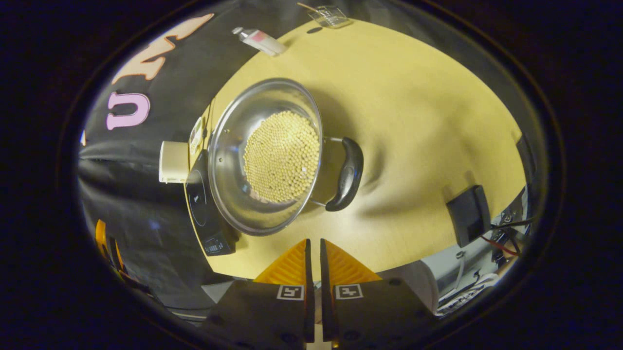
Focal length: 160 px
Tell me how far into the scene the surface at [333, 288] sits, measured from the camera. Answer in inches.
Roughly 2.5 in from the viewpoint.
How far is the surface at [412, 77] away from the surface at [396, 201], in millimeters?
Just about 223 mm.
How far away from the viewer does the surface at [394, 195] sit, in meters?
The depth is 0.183 m.
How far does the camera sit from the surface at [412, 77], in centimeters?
That's 15.4 cm.
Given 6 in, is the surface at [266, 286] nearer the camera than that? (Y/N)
Y
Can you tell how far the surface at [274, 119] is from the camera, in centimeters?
The depth is 28.2 cm.
